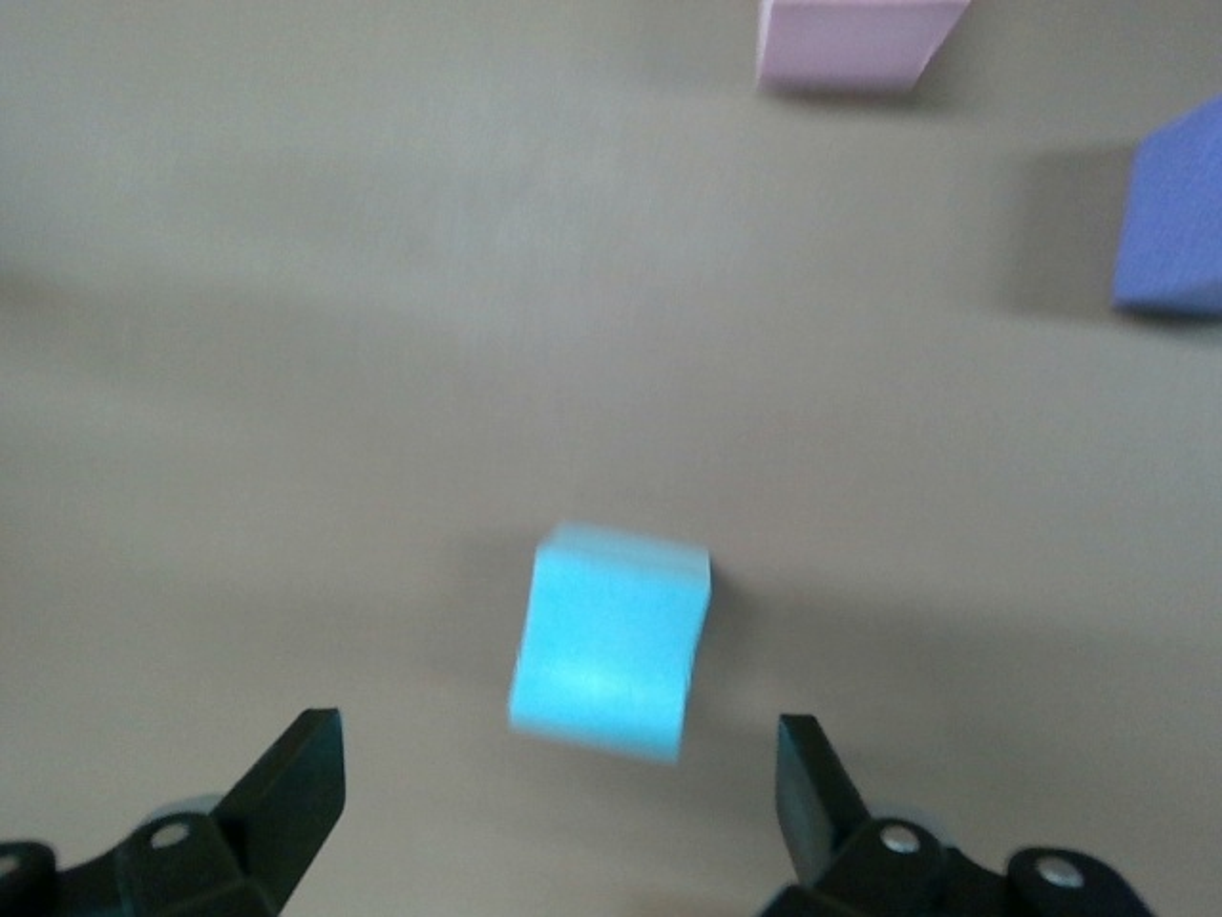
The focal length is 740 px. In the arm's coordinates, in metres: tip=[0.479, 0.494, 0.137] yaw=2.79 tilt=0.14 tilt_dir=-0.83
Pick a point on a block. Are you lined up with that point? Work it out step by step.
Block: at (617, 610)
Where the gripper would land: (614, 624)
Gap right in the image: about 0.001 m
Gap up in the image: about 0.006 m
Image right, in the arm's axes = (cos(yaw), sin(yaw)) = (cos(2.79), sin(2.79)) = (-0.939, 0.344)
Image up, in the arm's axes = (-sin(yaw), cos(yaw)) = (-0.344, -0.939)
Move = gap right * image right + gap up * image up = 0.001 * (-0.939, 0.344) + 0.006 * (-0.344, -0.939) = (-0.003, -0.005) m
Goal = tip + move = (0.479, 0.494) + (-0.003, -0.005) = (0.476, 0.489) m
Length of the move = sqrt((-0.003)^2 + (-0.005)^2) = 0.006 m
Lined up (within 0.02 m)? 0.006 < 0.02, so yes
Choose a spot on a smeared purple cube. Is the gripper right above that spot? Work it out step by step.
Smeared purple cube: at (833, 46)
Where the gripper would land: (614, 624)
Gap right in the image: about 0.075 m
Gap up in the image: about 0.196 m
Image right, in the arm's axes = (cos(yaw), sin(yaw)) = (cos(2.79), sin(2.79)) = (-0.939, 0.344)
Image up, in the arm's axes = (-sin(yaw), cos(yaw)) = (-0.344, -0.939)
Move = gap right * image right + gap up * image up = 0.075 * (-0.939, 0.344) + 0.196 * (-0.344, -0.939) = (-0.138, -0.158) m
Goal = tip + move = (0.479, 0.494) + (-0.138, -0.158) = (0.341, 0.336) m
Length of the move = sqrt((-0.138)^2 + (-0.158)^2) = 0.210 m
Lined up (within 0.02 m)? 0.210 >= 0.02, so no
